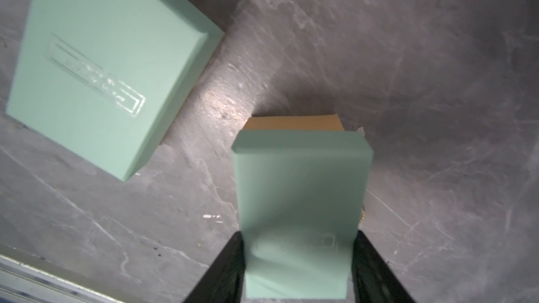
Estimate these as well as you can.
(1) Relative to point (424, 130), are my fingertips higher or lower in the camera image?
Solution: Lower
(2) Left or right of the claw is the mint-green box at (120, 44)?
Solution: Left
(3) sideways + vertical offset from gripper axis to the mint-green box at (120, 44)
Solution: Left by 61 millimeters; up by 79 millimeters
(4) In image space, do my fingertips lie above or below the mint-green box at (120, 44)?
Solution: Below
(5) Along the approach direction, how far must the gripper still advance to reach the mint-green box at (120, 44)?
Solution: ~14 millimeters
